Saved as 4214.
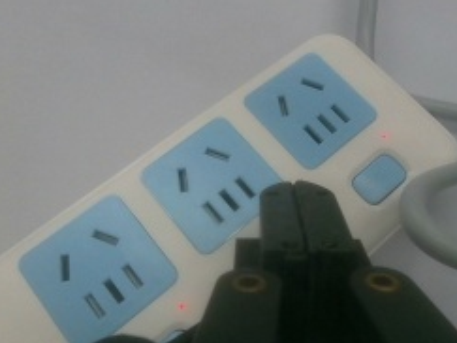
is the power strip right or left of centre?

left

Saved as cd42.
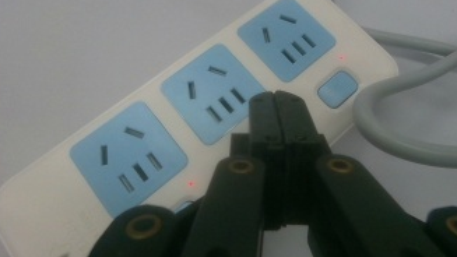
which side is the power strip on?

left

